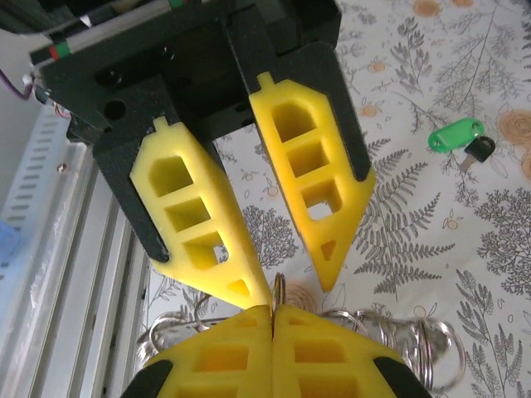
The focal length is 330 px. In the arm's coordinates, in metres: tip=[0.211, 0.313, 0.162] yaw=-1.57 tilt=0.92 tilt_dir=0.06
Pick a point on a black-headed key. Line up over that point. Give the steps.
Black-headed key: at (478, 151)
Going straight down, the gripper lands at: (289, 346)
Error right in the picture ≈ 0.166 m
Error up in the picture ≈ 0.144 m
Picture right, in the arm's axes = (cos(yaw), sin(yaw)) = (cos(-1.57), sin(-1.57)) = (0.001, -1.000)
Picture up, in the arm's axes = (-sin(yaw), cos(yaw)) = (1.000, 0.001)
Move = error right * picture right + error up * picture up = 0.166 * (0.001, -1.000) + 0.144 * (1.000, 0.001) = (0.144, -0.166) m
New position = tip + move = (0.211, 0.313) + (0.144, -0.166) = (0.355, 0.147) m
Distance to move = sqrt(0.144^2 + (-0.166)^2) = 0.220 m
Already lined up (within 0.02 m)? 0.220 >= 0.02, so no
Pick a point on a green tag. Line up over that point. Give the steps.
Green tag: at (460, 133)
Going straight down, the gripper lands at: (289, 346)
Error right in the picture ≈ 0.155 m
Error up in the picture ≈ 0.162 m
Picture right, in the arm's axes = (cos(yaw), sin(yaw)) = (cos(-1.57), sin(-1.57)) = (0.001, -1.000)
Picture up, in the arm's axes = (-sin(yaw), cos(yaw)) = (1.000, 0.001)
Move = error right * picture right + error up * picture up = 0.155 * (0.001, -1.000) + 0.162 * (1.000, 0.001) = (0.162, -0.155) m
New position = tip + move = (0.211, 0.313) + (0.162, -0.155) = (0.373, 0.158) m
Distance to move = sqrt(0.162^2 + (-0.155)^2) = 0.224 m
Already lined up (within 0.02 m)? 0.224 >= 0.02, so no
